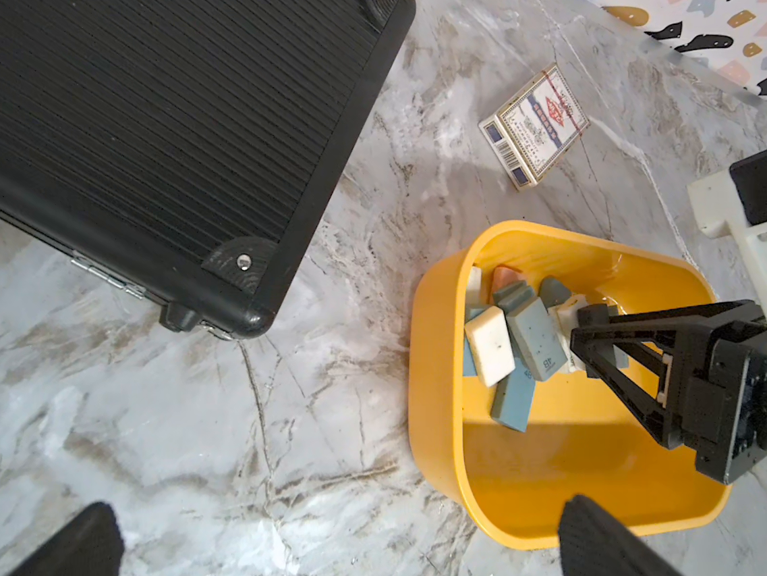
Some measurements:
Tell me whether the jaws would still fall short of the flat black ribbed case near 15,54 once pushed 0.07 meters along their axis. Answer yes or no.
yes
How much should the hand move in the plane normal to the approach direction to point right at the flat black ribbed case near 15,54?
Shift 0.123 meters to the left and 0.077 meters up.
